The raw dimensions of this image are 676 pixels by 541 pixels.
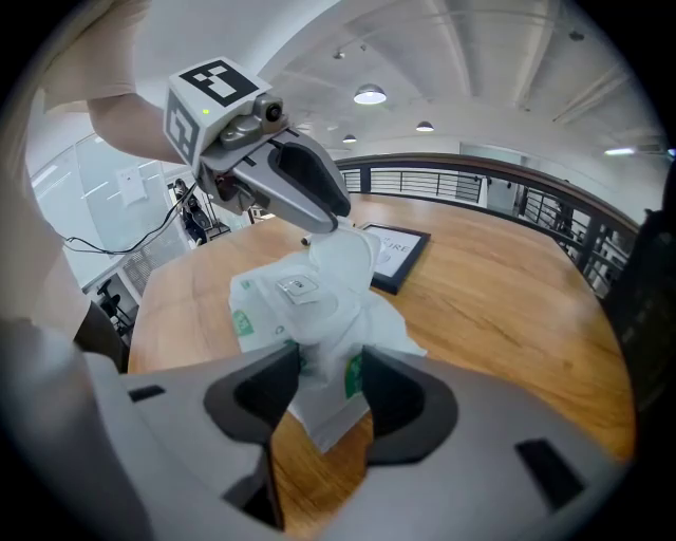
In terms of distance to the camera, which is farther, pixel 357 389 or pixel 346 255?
pixel 346 255

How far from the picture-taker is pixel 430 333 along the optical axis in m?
0.140

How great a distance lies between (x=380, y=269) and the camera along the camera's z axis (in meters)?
0.222

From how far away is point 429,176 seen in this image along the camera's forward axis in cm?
431.8

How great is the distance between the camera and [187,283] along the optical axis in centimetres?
25.9

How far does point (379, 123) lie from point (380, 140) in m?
0.593

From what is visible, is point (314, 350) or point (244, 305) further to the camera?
point (244, 305)

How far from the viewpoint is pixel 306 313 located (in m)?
0.132

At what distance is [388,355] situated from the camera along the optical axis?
0.286ft

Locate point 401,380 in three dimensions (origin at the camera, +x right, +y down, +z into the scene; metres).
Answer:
(0.034, 0.055, 0.064)

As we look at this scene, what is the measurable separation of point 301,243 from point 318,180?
7.87 inches

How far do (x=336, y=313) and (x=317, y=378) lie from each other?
0.175 feet

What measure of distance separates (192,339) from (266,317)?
0.423 feet

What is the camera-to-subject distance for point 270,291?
151mm

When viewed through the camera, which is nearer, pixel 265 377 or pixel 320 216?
pixel 265 377

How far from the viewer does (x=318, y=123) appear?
12.491ft

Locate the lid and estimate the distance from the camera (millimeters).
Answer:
[343, 254], 144 millimeters

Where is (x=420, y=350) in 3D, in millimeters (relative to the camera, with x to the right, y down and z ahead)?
(79, 74, 123)
